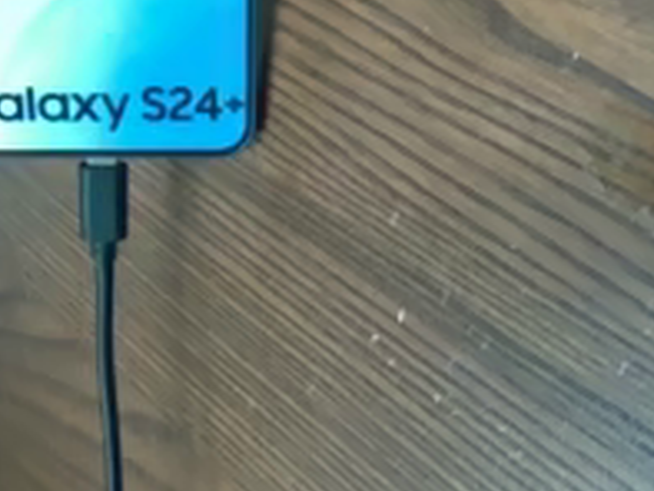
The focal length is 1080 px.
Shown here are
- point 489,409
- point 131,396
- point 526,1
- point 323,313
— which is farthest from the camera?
point 131,396

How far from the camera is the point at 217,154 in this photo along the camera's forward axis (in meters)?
0.26

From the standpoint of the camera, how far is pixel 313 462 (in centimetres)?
28.0

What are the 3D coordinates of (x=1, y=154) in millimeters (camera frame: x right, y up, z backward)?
(-80, 22, -258)

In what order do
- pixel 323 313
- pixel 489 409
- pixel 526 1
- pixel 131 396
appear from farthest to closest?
pixel 131 396
pixel 323 313
pixel 489 409
pixel 526 1

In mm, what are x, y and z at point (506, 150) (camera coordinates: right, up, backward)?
(36, 20, -221)

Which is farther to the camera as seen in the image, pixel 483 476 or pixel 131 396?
pixel 131 396

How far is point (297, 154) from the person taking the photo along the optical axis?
0.26m

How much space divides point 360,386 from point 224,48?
3.42 inches

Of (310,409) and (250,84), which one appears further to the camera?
(310,409)

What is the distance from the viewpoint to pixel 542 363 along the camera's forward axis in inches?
8.93

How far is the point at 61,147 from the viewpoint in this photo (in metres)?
0.26

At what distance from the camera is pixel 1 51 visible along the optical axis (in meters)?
0.24

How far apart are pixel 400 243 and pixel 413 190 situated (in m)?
0.01

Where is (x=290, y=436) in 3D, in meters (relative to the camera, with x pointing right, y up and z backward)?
(-0.010, -0.049, -0.283)

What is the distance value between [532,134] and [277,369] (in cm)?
10.0

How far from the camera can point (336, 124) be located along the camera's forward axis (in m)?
0.25

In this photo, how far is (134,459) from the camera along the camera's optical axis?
1.090 ft

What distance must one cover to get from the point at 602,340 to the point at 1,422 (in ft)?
0.79

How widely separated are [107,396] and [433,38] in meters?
0.16

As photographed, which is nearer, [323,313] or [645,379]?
[645,379]

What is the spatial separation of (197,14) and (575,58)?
87 millimetres

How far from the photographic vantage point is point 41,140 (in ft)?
0.84
